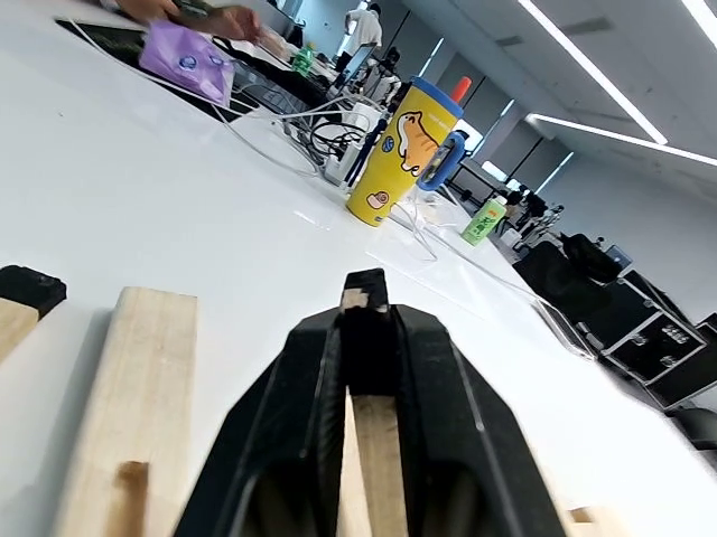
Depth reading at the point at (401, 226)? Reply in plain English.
I'd estimate 66.6 cm.
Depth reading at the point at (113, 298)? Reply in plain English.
I'd estimate 17.9 cm.
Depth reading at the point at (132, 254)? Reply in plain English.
I'd estimate 21.1 cm.
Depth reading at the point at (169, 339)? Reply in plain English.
I'd estimate 16.2 cm.
